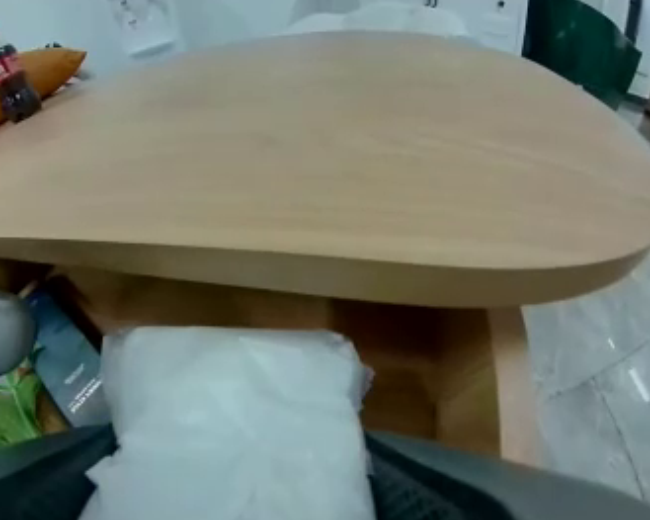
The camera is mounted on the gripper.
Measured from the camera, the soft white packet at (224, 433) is 2.5 in away.
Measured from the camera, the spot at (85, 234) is 3.1 in away.
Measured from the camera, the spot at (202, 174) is 4.0 in away.
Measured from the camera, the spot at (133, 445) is 2.3 in away.
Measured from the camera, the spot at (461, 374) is 4.8 in away.
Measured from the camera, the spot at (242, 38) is 53.4 in away.
